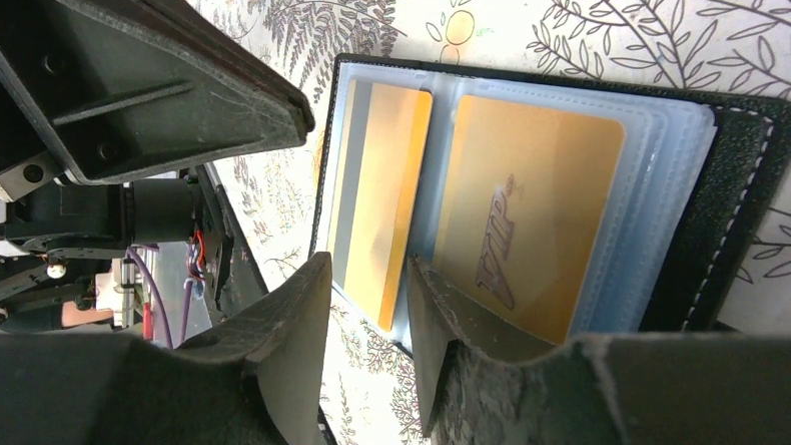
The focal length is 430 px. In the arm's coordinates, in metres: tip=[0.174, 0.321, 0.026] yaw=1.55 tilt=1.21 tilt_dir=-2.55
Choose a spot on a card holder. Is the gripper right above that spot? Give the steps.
Card holder: pixel (689, 290)
Going straight down, the gripper lands at: (392, 260)
Offset right in the image: about 0.090 m
Offset up in the image: about 0.002 m
Image right, in the arm's axes = (cos(yaw), sin(yaw)) = (cos(1.55), sin(1.55)) = (0.021, 1.000)
Image up, in the arm's axes = (-sin(yaw), cos(yaw)) = (-1.000, 0.021)
Move = offset right * image right + offset up * image up = 0.090 * (0.021, 1.000) + 0.002 * (-1.000, 0.021) = (0.000, 0.090) m
Goal = tip + move = (0.174, 0.321) + (0.000, 0.090) = (0.174, 0.411) m
Length of the move = sqrt(0.000^2 + 0.090^2) = 0.090 m
Lined up (within 0.02 m)? 0.090 >= 0.02, so no
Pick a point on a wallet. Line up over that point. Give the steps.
Wallet: pixel (574, 191)
Going straight down, the gripper lands at: (392, 260)
Offset right in the image: about 0.070 m
Offset up in the image: about 0.021 m
Image right, in the arm's axes = (cos(yaw), sin(yaw)) = (cos(1.55), sin(1.55)) = (0.021, 1.000)
Image up, in the arm's axes = (-sin(yaw), cos(yaw)) = (-1.000, 0.021)
Move = offset right * image right + offset up * image up = 0.070 * (0.021, 1.000) + 0.021 * (-1.000, 0.021) = (-0.020, 0.070) m
Goal = tip + move = (0.174, 0.321) + (-0.020, 0.070) = (0.154, 0.391) m
Length of the move = sqrt((-0.020)^2 + 0.070^2) = 0.073 m
Lined up before moving (within 0.02 m)? 0.073 >= 0.02, so no
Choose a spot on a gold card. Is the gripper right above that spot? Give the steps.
Gold card: pixel (536, 154)
Going straight down, the gripper lands at: (392, 260)
Offset right in the image: about 0.059 m
Offset up in the image: about 0.031 m
Image right, in the arm's axes = (cos(yaw), sin(yaw)) = (cos(1.55), sin(1.55)) = (0.021, 1.000)
Image up, in the arm's axes = (-sin(yaw), cos(yaw)) = (-1.000, 0.021)
Move = offset right * image right + offset up * image up = 0.059 * (0.021, 1.000) + 0.031 * (-1.000, 0.021) = (-0.030, 0.060) m
Goal = tip + move = (0.174, 0.321) + (-0.030, 0.060) = (0.144, 0.381) m
Length of the move = sqrt((-0.030)^2 + 0.060^2) = 0.067 m
Lined up (within 0.02 m)? 0.067 >= 0.02, so no
